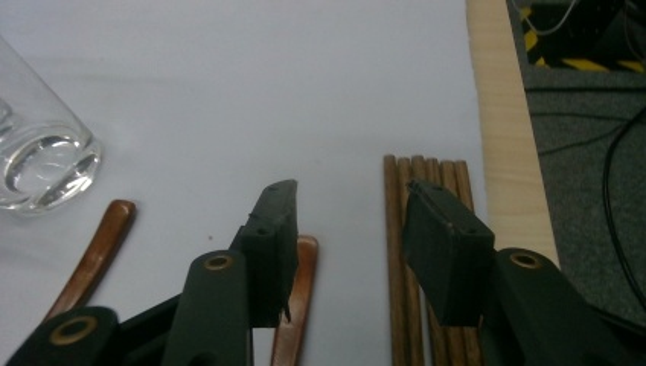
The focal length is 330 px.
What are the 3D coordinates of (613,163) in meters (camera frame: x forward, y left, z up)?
(0.909, -0.802, 0.055)

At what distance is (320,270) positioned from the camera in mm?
163

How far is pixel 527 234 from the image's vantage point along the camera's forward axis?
0.181 meters

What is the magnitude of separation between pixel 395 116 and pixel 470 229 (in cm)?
14.7

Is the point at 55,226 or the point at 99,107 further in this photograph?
the point at 99,107

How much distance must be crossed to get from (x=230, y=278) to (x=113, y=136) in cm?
20.7

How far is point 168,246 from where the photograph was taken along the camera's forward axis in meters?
0.177

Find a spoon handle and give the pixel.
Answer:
(296, 305)

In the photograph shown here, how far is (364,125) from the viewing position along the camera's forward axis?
0.207 m

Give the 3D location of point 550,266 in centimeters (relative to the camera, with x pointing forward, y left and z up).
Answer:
(6.6, -4.6, -1.6)

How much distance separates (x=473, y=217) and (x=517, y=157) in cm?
15.7

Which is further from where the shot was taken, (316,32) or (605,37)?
(605,37)

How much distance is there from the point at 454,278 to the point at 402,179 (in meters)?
0.109

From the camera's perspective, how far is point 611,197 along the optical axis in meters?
0.860

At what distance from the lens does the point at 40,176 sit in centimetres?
19.4

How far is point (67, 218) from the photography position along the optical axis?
19.2 centimetres

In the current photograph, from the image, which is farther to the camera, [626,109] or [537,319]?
[626,109]

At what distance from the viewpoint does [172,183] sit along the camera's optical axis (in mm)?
197
